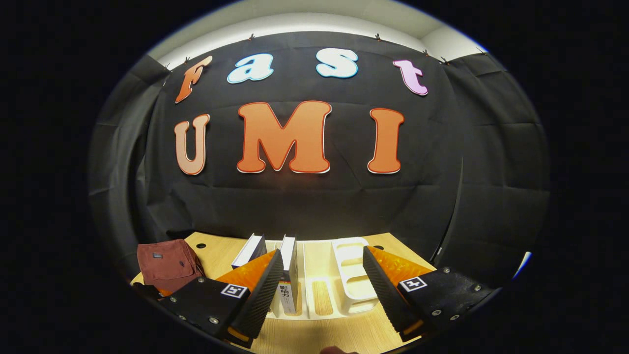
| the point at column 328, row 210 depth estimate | 24 inches. |
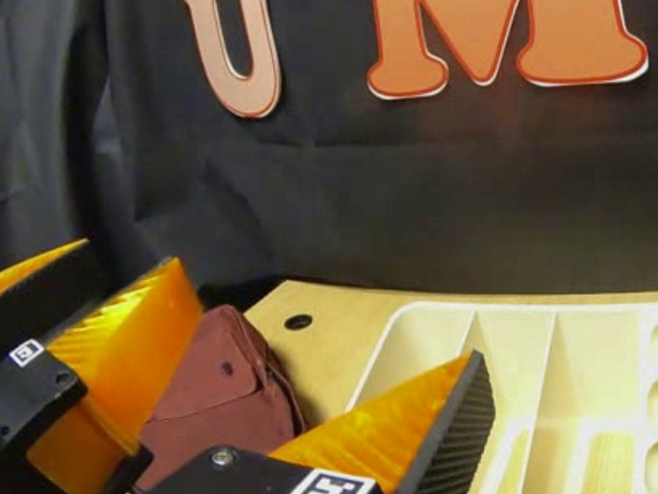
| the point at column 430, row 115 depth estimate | 23 inches. |
